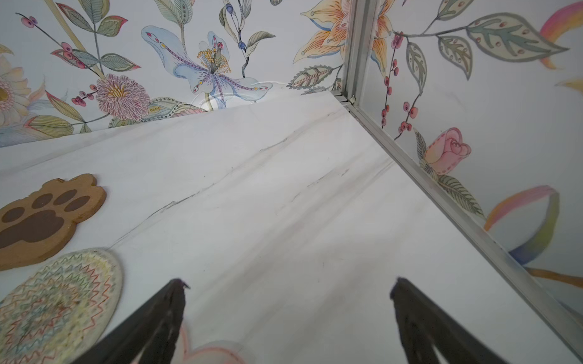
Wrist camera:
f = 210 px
Query: What distance separates the spot at x=349, y=229 from the camera?
Result: Roughly 0.218m.
Query: What's the distance from my viewpoint to the spot at x=389, y=250?
Result: It's about 0.202m away.
Query: what is distance of the spot at x=396, y=216 to the camera
Result: 0.227m.
Query: What's the distance to the spot at x=536, y=81 from the camera position?
Result: I'd say 0.191m.
